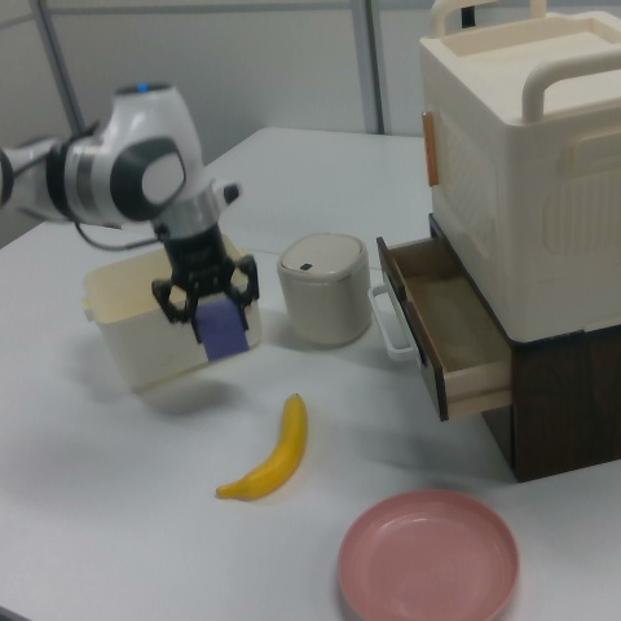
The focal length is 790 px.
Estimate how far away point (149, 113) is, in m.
0.871
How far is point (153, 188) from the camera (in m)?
0.853
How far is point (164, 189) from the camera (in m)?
0.869
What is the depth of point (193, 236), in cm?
99.2
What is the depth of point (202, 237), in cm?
97.8
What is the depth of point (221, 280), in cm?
103.2
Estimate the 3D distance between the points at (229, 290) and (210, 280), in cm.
2.9
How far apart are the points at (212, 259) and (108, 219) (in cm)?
16.7
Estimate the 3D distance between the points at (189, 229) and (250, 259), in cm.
11.3
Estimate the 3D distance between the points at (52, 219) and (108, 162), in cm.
12.7
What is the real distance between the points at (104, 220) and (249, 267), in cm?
22.4
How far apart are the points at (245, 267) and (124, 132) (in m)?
0.261
